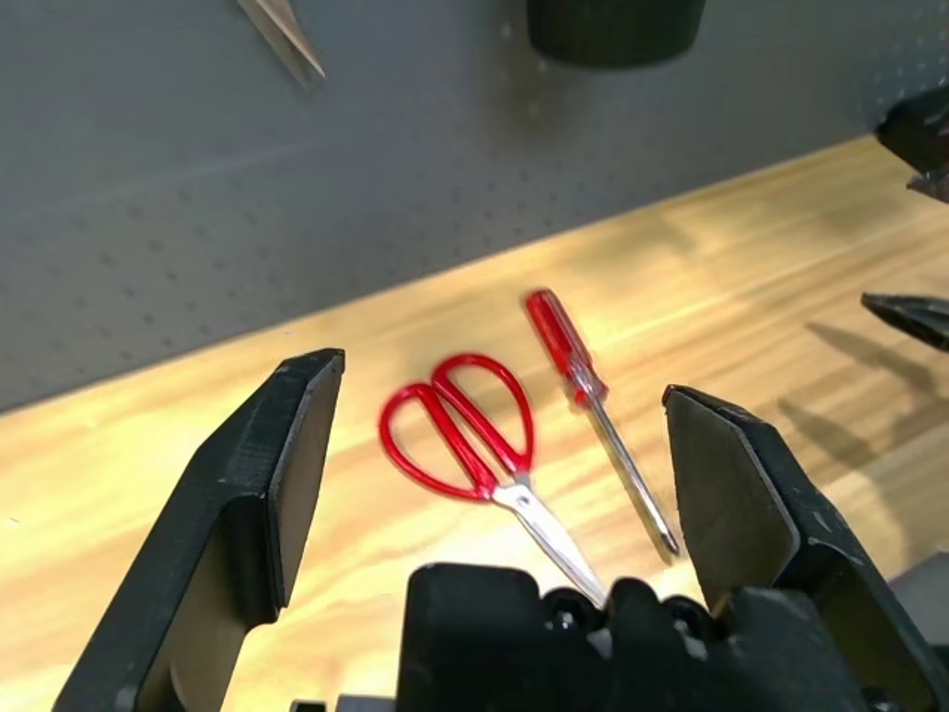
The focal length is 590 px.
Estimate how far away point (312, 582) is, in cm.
29.9
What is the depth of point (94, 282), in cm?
28.8
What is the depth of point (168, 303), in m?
0.318
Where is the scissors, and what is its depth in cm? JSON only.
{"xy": [436, 393], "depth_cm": 35.7}
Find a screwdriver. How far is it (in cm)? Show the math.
Pixel: (568, 352)
Edge pixels: (535, 290), (677, 554)
Span in the image = sqrt((677 - 535)^2 + (554 - 290)^2) = 300 px
Actual span: about 18.1 cm
Depth = focal length * actual span / span in the image = 590 * 18.1 / 300 = 35.6 cm
